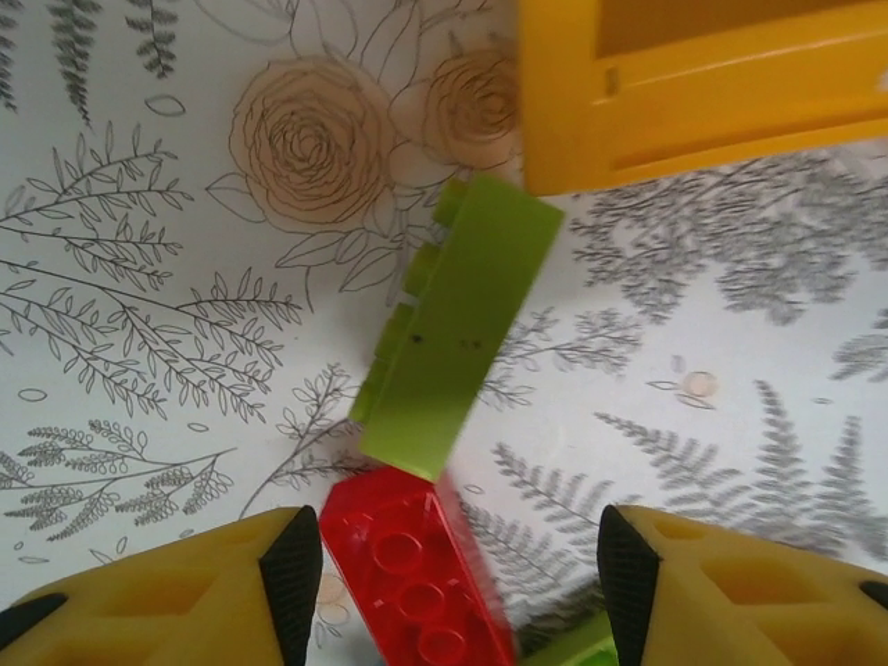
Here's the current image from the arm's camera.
Distance from the claw tips to the orange-yellow bin at <694, 113> is estimated at 3 inches.
The forward offset of the long olive green brick at <458, 326> from the gripper's fingertips along the gripper's axis is 1 inch.
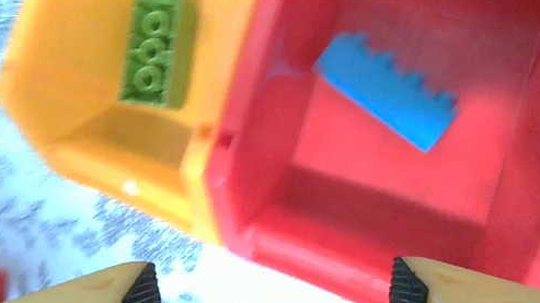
Distance from the claw tips to the red bin at <254, 184> is estimated at 4 inches.
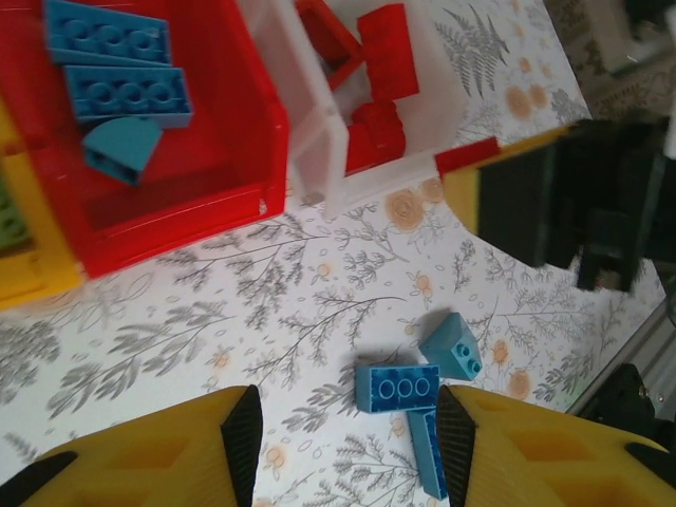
Distance from the claw tips to the orange-yellow container at <31, 280> is estimated at 7 inches.
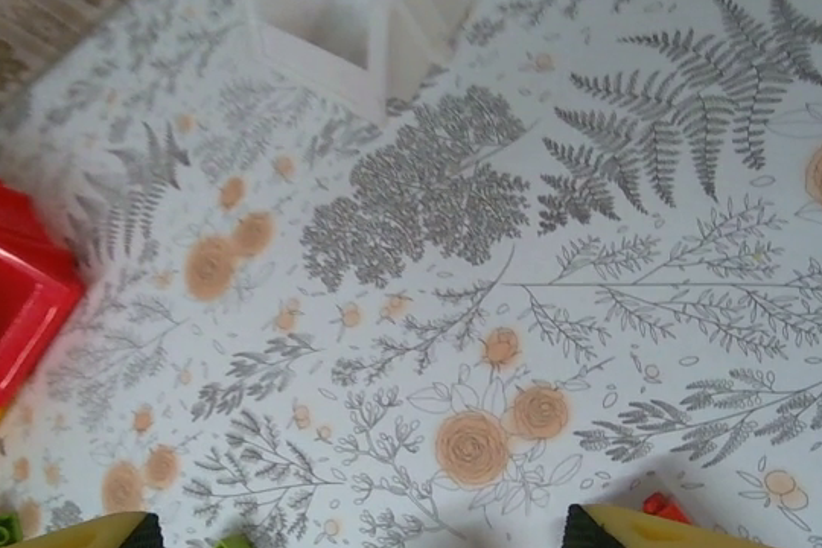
Distance from the claw tips to the white bin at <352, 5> is estimated at 15 inches.
